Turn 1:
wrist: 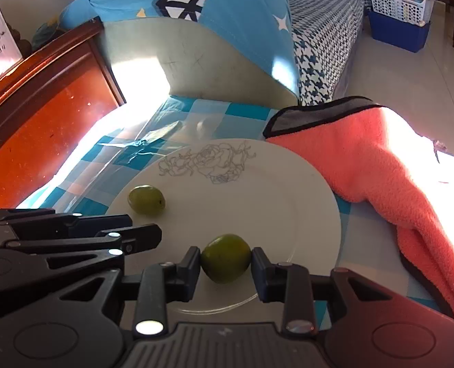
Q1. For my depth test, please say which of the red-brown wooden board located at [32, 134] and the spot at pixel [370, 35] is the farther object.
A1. The spot at pixel [370, 35]

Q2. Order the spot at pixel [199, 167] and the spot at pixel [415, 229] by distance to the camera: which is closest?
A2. The spot at pixel [415, 229]

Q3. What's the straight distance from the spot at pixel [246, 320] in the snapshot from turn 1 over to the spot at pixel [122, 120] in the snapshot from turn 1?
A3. 14.3 inches

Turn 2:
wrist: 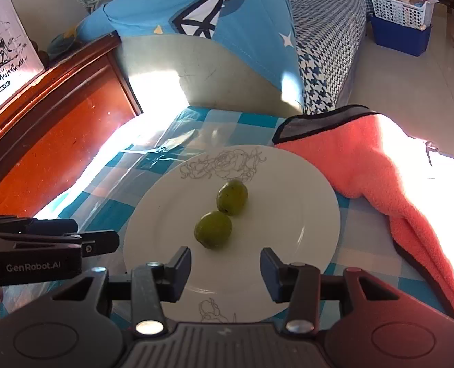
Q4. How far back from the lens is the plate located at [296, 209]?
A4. 8.9 inches

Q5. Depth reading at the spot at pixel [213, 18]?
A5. 11.0 inches

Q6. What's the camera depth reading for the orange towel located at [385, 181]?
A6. 7.4 inches

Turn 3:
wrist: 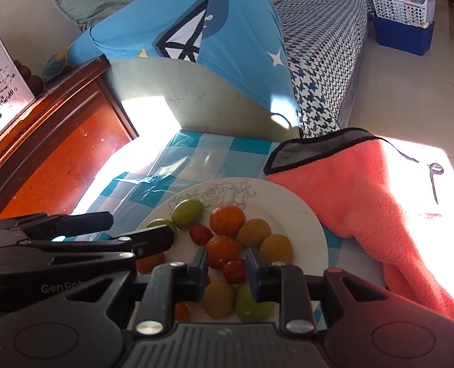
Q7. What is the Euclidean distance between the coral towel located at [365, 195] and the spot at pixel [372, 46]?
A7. 63.4 inches

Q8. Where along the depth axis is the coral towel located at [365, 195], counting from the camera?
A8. 7.9 inches

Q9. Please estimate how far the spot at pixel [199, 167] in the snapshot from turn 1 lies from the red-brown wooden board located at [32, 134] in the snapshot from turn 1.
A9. 10.8 inches

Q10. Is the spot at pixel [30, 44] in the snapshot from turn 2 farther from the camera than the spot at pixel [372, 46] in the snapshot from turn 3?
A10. No

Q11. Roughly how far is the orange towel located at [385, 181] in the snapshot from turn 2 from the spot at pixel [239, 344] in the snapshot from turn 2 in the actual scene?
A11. 7.7 inches

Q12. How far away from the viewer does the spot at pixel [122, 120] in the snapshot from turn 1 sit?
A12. 15.3 inches

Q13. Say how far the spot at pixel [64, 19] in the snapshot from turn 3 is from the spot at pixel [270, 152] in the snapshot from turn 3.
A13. 27.8 inches

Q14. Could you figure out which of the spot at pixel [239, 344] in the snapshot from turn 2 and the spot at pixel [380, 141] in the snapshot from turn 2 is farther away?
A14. The spot at pixel [380, 141] in the snapshot from turn 2

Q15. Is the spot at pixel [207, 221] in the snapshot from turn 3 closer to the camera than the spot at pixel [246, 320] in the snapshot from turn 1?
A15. No

